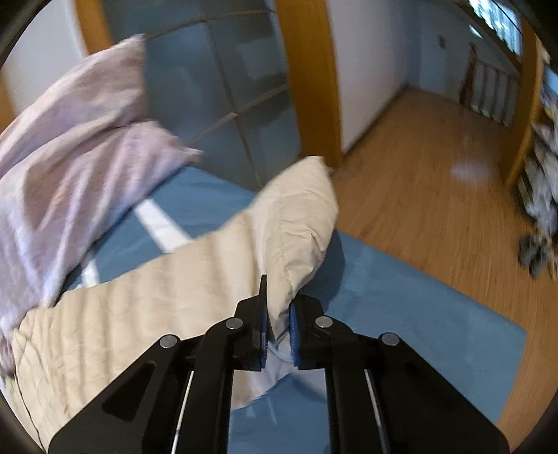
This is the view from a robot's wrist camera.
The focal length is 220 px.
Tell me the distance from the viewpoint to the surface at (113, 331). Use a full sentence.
The surface at (113, 331) lies at roughly 13.9 cm from the camera.
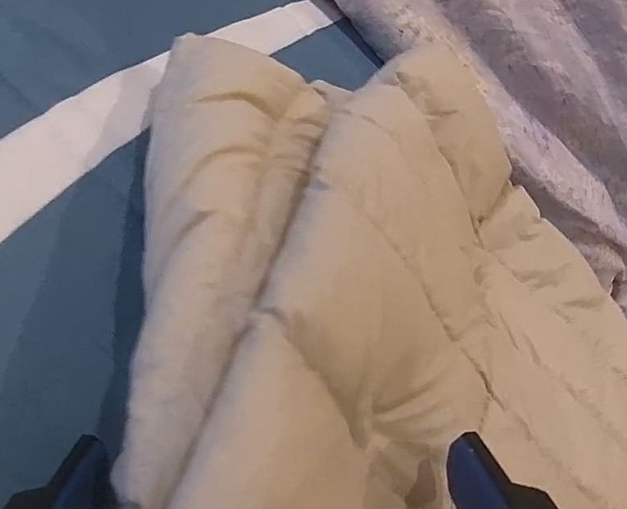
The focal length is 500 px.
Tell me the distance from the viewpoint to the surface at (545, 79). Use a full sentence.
The surface at (545, 79) lies at roughly 38.2 cm from the camera.
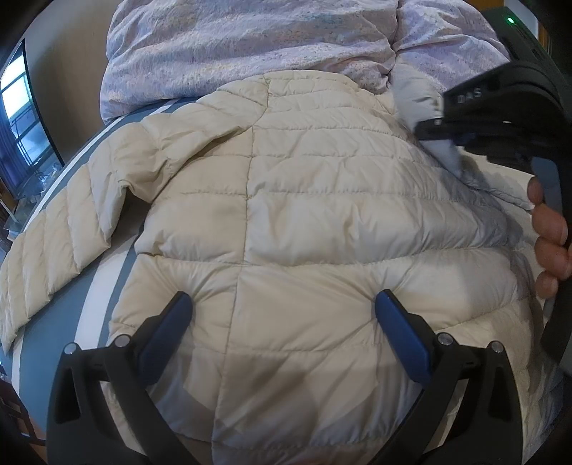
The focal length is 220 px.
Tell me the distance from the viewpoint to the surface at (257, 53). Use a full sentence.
The surface at (257, 53) lies at roughly 27.9 cm from the camera.
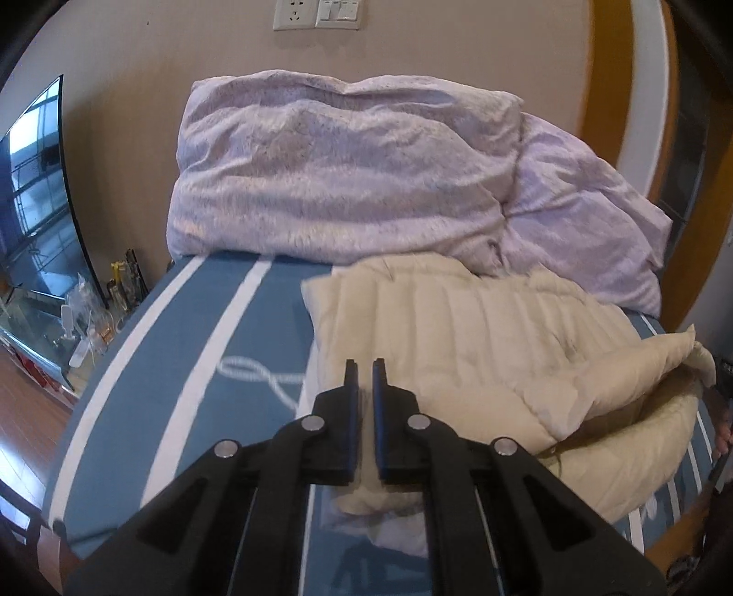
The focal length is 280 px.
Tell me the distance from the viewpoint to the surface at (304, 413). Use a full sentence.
The surface at (304, 413) lies at roughly 25.2 cm from the camera.
